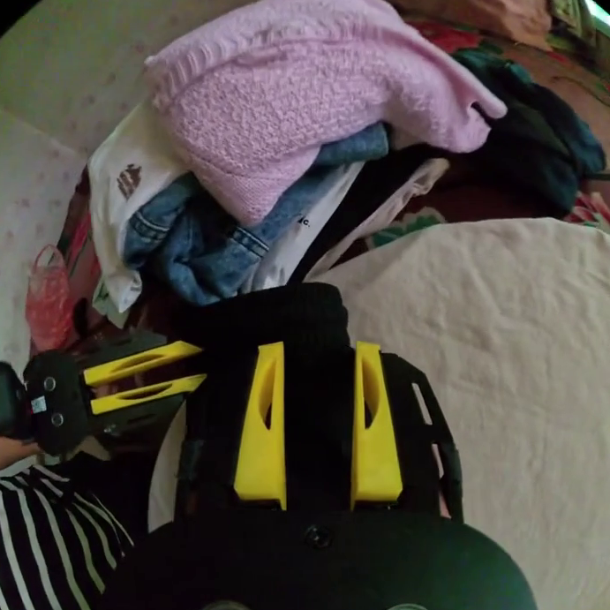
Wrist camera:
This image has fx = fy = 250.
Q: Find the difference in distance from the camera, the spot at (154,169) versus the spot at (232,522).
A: 154 mm
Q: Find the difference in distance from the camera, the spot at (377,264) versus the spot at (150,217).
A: 53 mm
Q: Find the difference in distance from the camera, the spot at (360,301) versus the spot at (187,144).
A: 79 mm
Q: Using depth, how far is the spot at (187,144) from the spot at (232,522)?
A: 227 mm
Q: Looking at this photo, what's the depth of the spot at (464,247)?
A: 215 mm
